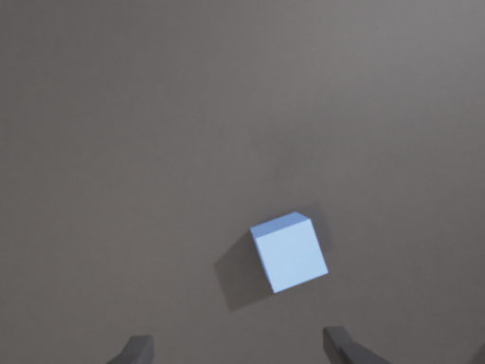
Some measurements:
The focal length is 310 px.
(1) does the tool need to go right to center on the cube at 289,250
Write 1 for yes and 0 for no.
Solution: 1
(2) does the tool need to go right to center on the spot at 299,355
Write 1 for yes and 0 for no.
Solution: 1
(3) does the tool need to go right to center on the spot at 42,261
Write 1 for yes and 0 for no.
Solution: 0
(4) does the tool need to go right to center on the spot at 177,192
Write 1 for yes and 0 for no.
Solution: 0
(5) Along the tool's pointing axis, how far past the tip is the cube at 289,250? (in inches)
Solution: roughly 5.4in
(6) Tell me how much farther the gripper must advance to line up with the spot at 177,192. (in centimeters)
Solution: roughly 17.6cm
